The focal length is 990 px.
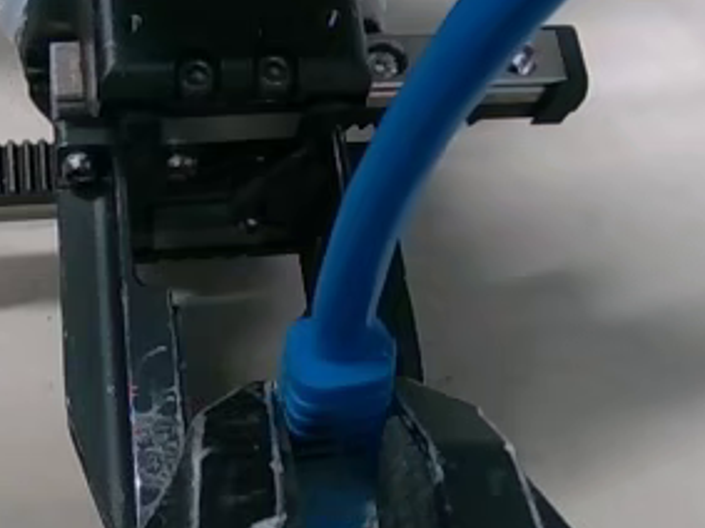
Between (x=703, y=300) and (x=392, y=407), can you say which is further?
(x=703, y=300)

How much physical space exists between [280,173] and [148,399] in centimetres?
4.2

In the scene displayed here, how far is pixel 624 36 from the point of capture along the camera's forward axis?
0.757ft

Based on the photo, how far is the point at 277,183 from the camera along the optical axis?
14.3 centimetres

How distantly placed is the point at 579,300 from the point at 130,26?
9.4cm

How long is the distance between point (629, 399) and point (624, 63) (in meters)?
0.090

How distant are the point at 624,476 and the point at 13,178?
103 millimetres

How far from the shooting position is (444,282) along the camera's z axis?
0.174 metres

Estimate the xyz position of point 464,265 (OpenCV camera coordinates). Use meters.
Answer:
(0.019, 0.000, 0.178)

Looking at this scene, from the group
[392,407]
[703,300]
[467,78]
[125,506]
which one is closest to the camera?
[467,78]

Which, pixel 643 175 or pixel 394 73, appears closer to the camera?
pixel 394 73

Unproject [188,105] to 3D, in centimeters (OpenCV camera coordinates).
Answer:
(-2.0, -2.0, 12.2)

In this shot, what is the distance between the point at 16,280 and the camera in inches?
6.32

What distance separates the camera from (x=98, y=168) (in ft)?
0.426

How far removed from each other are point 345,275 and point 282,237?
7.9 cm

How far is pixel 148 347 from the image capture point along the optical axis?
0.119 metres

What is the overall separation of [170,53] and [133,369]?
0.039 metres

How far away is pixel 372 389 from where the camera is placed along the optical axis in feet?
0.268

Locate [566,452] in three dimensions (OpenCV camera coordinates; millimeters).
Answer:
(33, 29, 156)

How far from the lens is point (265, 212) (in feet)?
0.487

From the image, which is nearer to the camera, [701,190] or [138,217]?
[138,217]

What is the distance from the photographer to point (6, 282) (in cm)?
16.0

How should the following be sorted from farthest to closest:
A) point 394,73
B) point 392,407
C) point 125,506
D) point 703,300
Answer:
point 703,300
point 394,73
point 125,506
point 392,407
